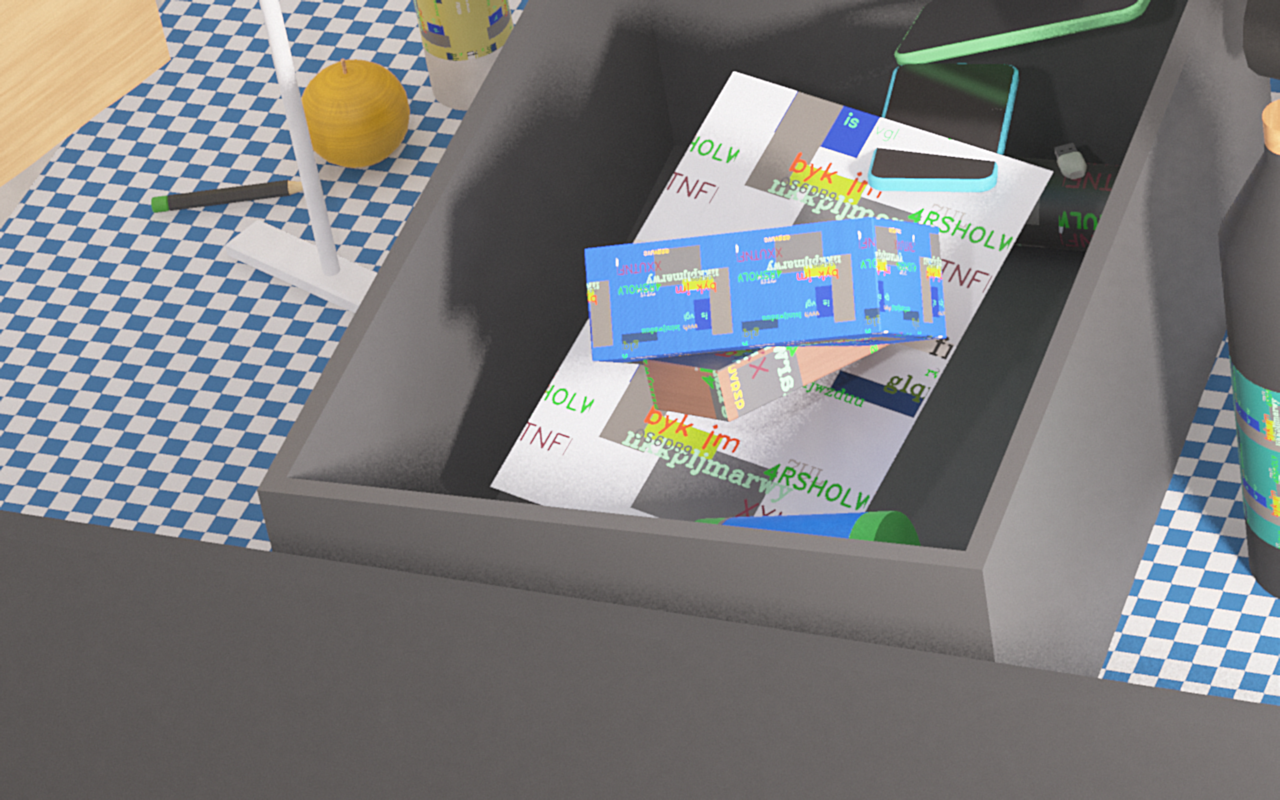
Query: How far away does the pencil near (x=225, y=195) sit from the point where this was shot? Measure in meters. No need to be exact. Return JSON.
Result: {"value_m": 3.4}
Query: The box near (x=767, y=290) from the plug near (x=1070, y=161), distance? Measure in meters. No need to be exact. Return JSON.
Result: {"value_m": 0.4}
Query: How much distance lies between the phone near (x=951, y=115) and the pencil near (x=225, y=195), point to point? Measure in meters. No need to be exact. Return JSON.
Result: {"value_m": 0.5}
